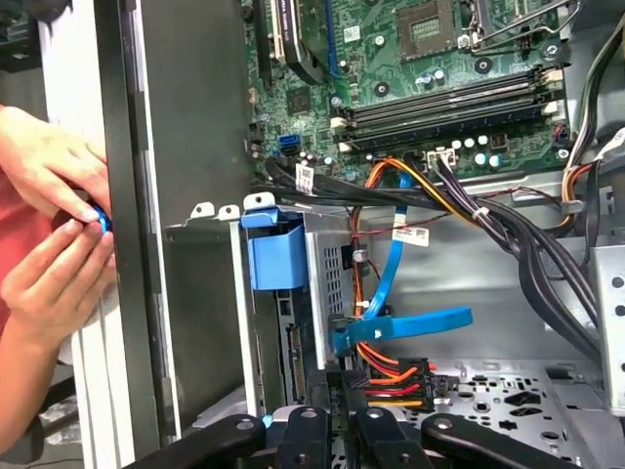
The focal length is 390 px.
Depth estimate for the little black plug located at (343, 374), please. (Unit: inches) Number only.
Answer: 6.0
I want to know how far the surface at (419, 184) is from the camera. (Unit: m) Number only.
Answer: 0.253
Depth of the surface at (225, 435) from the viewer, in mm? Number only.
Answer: 99
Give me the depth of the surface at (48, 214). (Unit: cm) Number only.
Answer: 43.4
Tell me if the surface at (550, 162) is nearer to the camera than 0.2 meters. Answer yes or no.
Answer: No
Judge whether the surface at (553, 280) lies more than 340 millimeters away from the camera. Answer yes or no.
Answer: No
